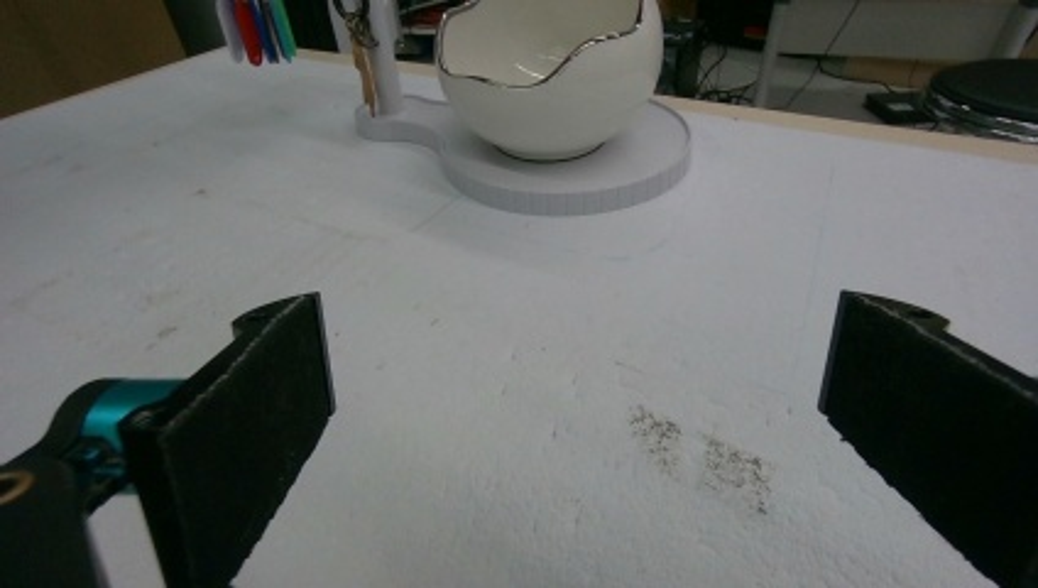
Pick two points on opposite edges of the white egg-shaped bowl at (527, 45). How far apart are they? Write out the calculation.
Physical size ≈ 12.2 cm
Edges: (441, 80), (657, 80)
Apparent size = 657 − 441 = 216 px
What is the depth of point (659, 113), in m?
0.37
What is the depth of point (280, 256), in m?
0.29
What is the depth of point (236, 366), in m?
0.07
